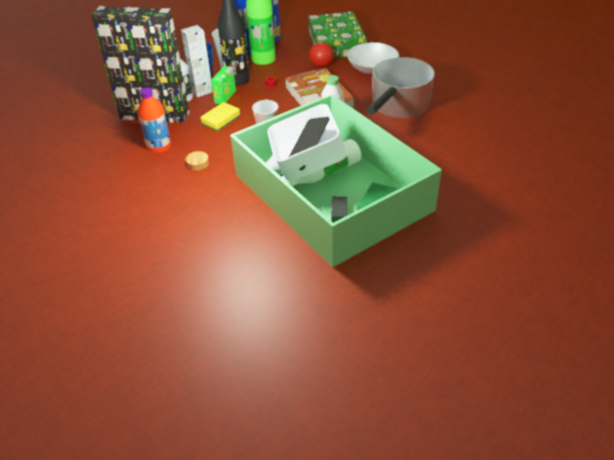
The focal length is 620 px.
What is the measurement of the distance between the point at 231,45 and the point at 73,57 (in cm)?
61.1

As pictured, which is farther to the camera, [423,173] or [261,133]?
[261,133]

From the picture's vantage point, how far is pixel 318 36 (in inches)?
77.83

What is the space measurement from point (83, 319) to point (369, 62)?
119.1 centimetres

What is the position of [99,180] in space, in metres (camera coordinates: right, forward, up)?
(-0.522, 1.565, 0.124)

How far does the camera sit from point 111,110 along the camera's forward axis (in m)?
1.802

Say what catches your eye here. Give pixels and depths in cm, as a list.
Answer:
- bottle [153,122]: 158.2 cm
- pot [401,97]: 168.6 cm

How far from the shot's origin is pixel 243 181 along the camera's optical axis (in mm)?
1544

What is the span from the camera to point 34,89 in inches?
74.88

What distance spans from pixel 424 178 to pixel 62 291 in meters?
0.800

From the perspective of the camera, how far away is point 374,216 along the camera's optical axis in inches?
51.59

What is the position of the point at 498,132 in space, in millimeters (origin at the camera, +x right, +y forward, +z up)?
(512, 1666, 261)

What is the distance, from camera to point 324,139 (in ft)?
4.883

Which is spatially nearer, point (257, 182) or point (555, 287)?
point (555, 287)

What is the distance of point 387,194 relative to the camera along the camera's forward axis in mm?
1448

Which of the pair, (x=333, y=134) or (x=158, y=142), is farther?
(x=158, y=142)

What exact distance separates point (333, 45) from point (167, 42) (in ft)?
1.944

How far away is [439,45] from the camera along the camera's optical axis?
2.034 metres
